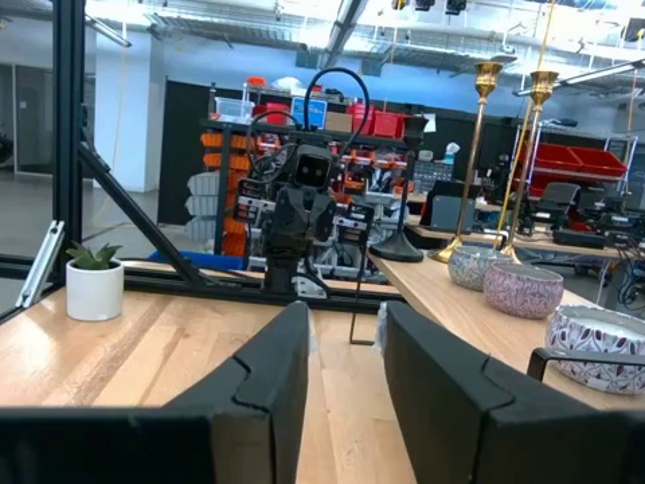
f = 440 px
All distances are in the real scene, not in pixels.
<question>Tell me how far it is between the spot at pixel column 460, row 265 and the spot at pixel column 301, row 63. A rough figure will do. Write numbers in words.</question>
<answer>four hundred ninety-four centimetres</answer>
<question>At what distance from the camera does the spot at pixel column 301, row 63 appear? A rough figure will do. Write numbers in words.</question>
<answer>four hundred ninety-three centimetres</answer>
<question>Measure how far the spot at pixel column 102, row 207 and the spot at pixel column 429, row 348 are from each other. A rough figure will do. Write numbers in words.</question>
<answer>five hundred twenty-six centimetres</answer>
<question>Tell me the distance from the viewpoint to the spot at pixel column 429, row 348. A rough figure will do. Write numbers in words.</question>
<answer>eight centimetres</answer>
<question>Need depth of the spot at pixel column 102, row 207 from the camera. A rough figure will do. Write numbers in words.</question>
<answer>four hundred seventy-two centimetres</answer>
